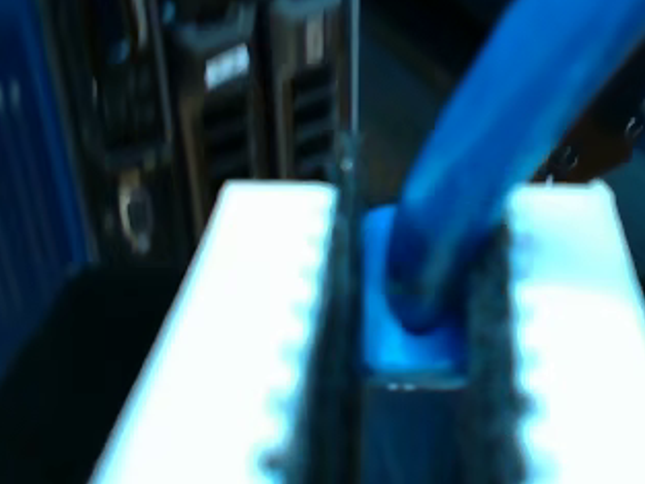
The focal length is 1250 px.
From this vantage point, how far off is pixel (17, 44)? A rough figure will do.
30 centimeters

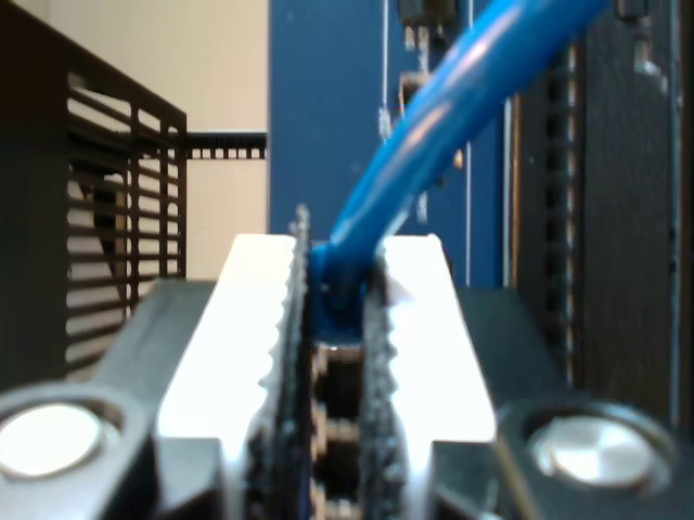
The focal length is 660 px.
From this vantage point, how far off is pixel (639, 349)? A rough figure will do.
11 centimeters

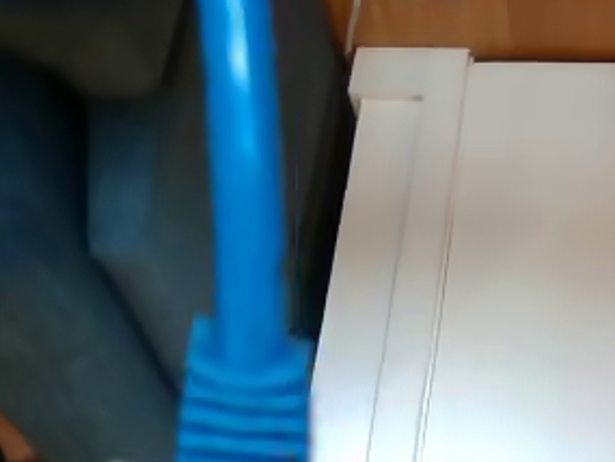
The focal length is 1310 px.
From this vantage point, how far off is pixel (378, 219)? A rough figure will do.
207 centimeters

